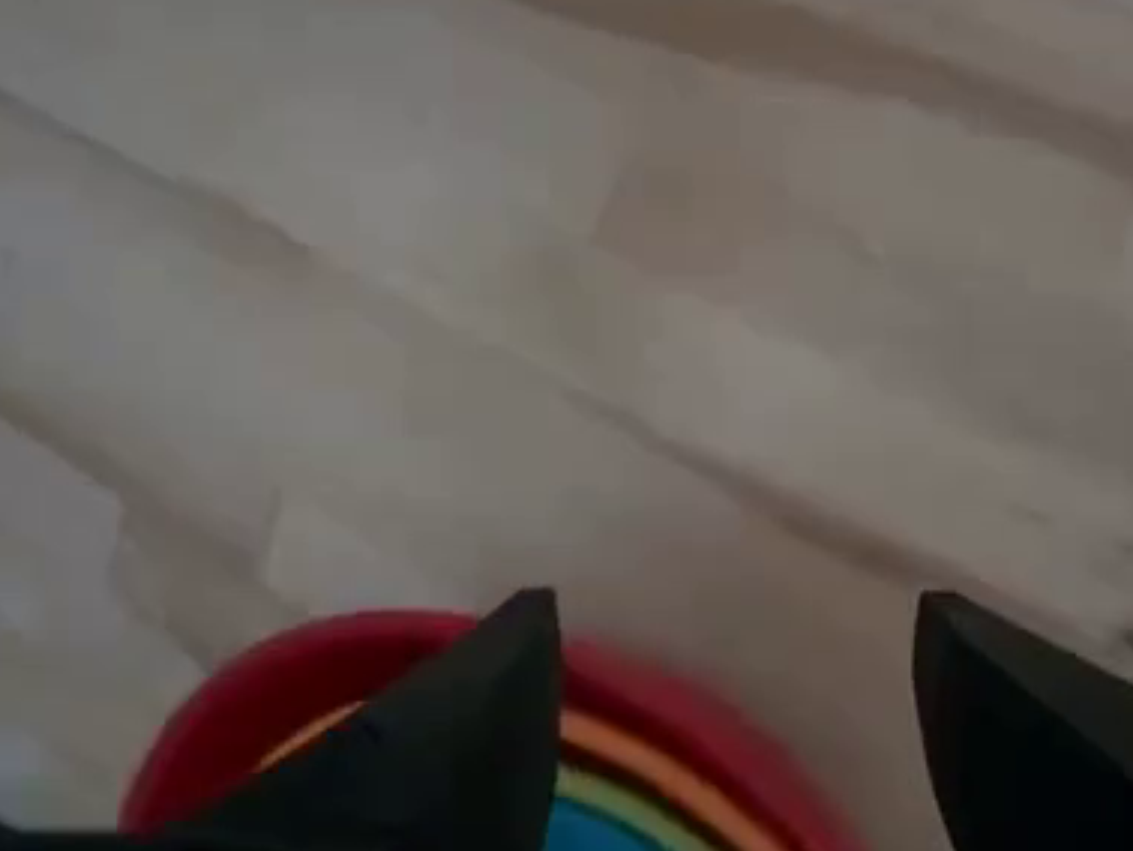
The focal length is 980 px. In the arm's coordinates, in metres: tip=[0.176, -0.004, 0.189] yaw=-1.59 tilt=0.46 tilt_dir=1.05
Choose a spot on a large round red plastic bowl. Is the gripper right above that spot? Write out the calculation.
Large round red plastic bowl: at (328, 660)
Where the gripper would land: (952, 429)
Gap right in the picture: about -0.140 m
Gap up in the picture: about -0.055 m
Picture right, in the arm's axes = (cos(yaw), sin(yaw)) = (cos(-1.59), sin(-1.59)) = (-0.019, -1.000)
Picture up, in the arm's axes = (-sin(yaw), cos(yaw)) = (1.000, -0.019)
Move = gap right * picture right + gap up * picture up = -0.140 * (-0.019, -1.000) + (-0.055) * (1.000, -0.019) = (-0.052, 0.141) m
Goal = tip + move = (0.176, -0.004) + (-0.052, 0.141) = (0.124, 0.137) m
Distance to move = sqrt((-0.052)^2 + 0.141^2) = 0.150 m
Lined up (within 0.02 m)? 0.150 >= 0.02, so no
